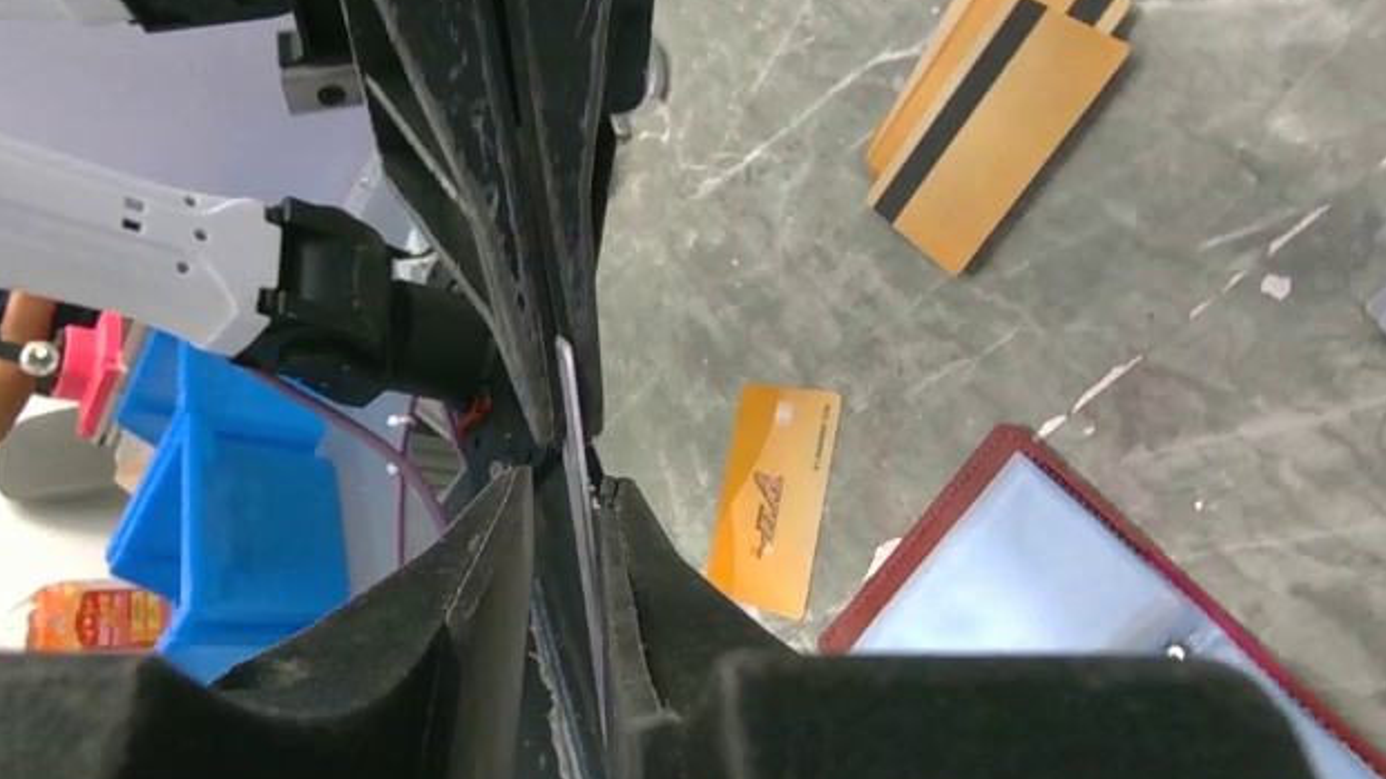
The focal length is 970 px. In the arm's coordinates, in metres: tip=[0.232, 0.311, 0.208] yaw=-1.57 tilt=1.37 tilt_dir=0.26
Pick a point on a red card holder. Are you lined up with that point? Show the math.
Red card holder: pixel (1012, 443)
Going straight down, the gripper lands at: (1143, 602)
Error right in the image ≈ -0.030 m
Error up in the image ≈ 0.052 m
Image right, in the arm's axes = (cos(yaw), sin(yaw)) = (cos(-1.57), sin(-1.57)) = (0.001, -1.000)
Image up, in the arm's axes = (-sin(yaw), cos(yaw)) = (1.000, 0.001)
Move = error right × image right + error up × image up = -0.030 × (0.001, -1.000) + 0.052 × (1.000, 0.001) = (0.052, 0.030) m
Target = tip + move = (0.232, 0.311) + (0.052, 0.030) = (0.284, 0.341) m
Distance to move = √(0.052² + 0.030²) = 0.060 m
Lined up (within 0.02 m)? 0.060 ≥ 0.02, so no
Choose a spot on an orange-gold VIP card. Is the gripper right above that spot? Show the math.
Orange-gold VIP card: pixel (775, 454)
Going straight down, the gripper lands at: (1143, 602)
Error right in the image ≈ -0.130 m
Error up in the image ≈ 0.072 m
Image right, in the arm's axes = (cos(yaw), sin(yaw)) = (cos(-1.57), sin(-1.57)) = (0.001, -1.000)
Image up, in the arm's axes = (-sin(yaw), cos(yaw)) = (1.000, 0.001)
Move = error right × image right + error up × image up = -0.130 × (0.001, -1.000) + 0.072 × (1.000, 0.001) = (0.072, 0.130) m
Target = tip + move = (0.232, 0.311) + (0.072, 0.130) = (0.304, 0.441) m
Distance to move = √(0.072² + 0.130²) = 0.149 m
Lined up (within 0.02 m)? 0.149 ≥ 0.02, so no
